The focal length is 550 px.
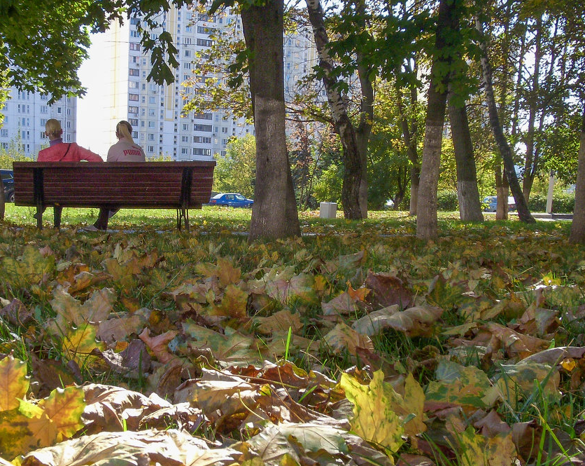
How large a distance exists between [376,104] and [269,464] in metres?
25.4

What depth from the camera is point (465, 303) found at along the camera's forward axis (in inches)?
92.7

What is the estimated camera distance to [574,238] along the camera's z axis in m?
6.74

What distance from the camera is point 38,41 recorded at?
12.7m

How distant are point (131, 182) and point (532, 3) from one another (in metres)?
10.5

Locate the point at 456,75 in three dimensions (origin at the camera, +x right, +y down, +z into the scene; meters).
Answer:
(1.87, -1.80, 6.26)

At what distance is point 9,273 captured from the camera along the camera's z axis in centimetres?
282

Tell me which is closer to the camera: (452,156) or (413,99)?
(413,99)

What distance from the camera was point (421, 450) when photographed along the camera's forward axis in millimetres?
1169

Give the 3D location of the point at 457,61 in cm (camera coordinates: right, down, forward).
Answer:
(185, -192, 614)

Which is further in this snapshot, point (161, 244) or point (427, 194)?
point (427, 194)

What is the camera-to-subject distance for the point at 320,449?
1.06m

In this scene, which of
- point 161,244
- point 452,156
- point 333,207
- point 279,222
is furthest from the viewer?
point 452,156

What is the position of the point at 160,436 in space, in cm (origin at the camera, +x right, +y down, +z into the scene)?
(-25, 38, 104)

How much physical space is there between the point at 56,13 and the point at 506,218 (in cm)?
1741

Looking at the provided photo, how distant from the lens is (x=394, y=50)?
6.14 meters

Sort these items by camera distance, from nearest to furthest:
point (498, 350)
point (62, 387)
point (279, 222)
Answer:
point (62, 387), point (498, 350), point (279, 222)

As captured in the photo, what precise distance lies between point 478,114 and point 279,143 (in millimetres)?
18316

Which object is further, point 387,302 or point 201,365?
point 387,302

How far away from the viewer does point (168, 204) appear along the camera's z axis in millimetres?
7927

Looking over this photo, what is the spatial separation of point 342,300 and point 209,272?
2.68 feet

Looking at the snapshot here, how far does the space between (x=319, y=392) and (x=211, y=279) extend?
1.36m

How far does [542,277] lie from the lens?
11.1 feet
